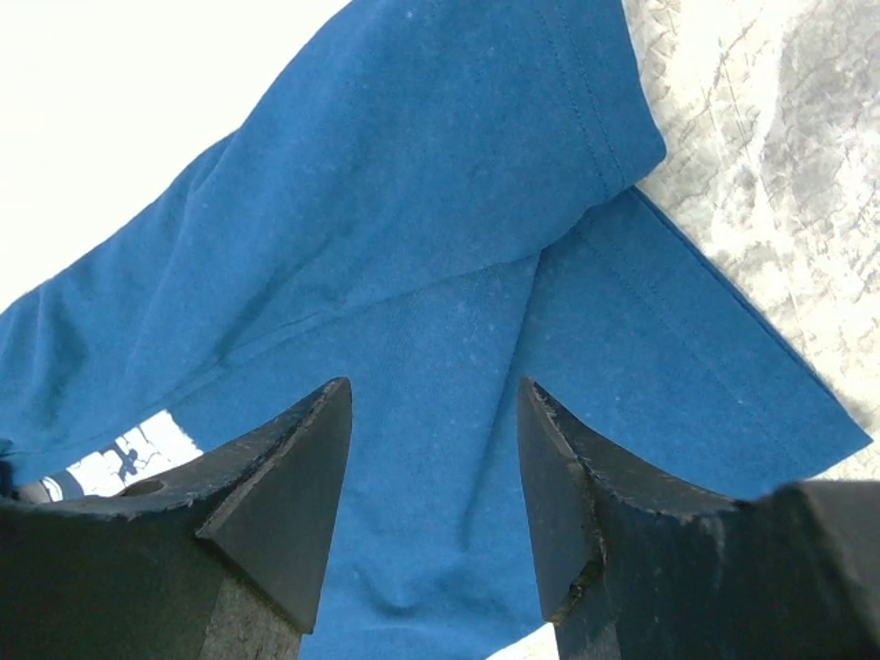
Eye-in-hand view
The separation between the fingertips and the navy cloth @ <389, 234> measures 9.3 cm.
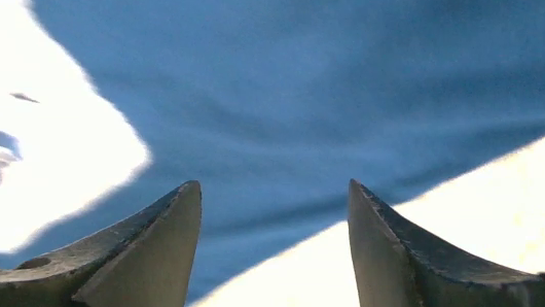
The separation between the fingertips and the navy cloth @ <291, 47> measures 9.5 cm.
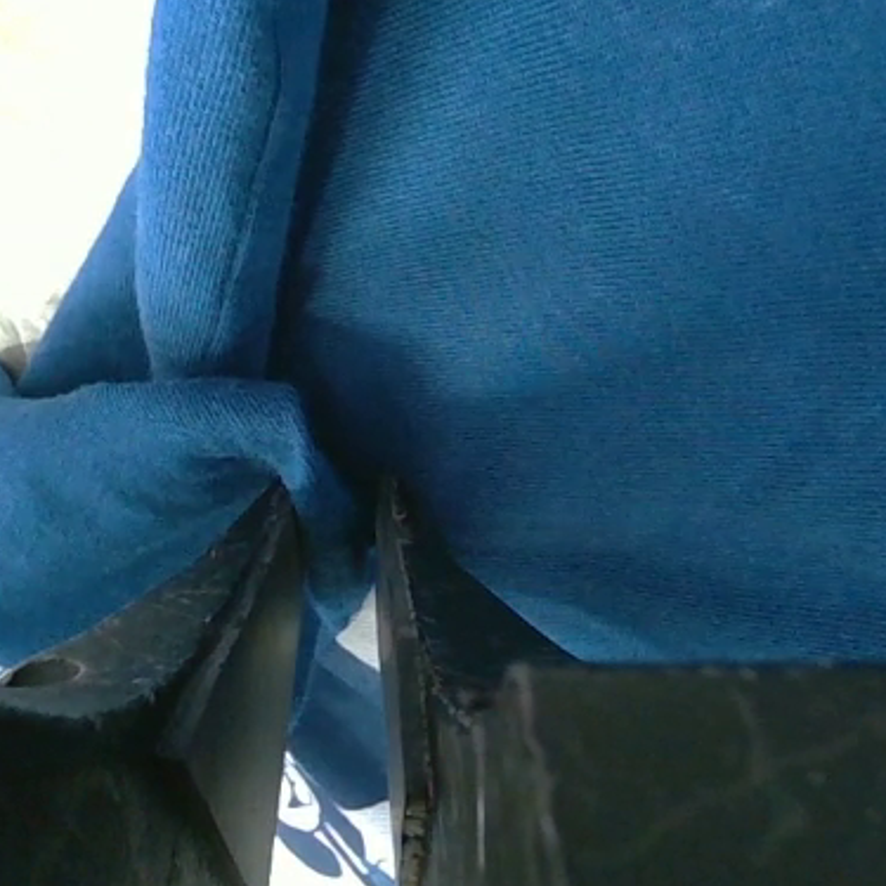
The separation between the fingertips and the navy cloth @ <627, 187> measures 7.4 cm.
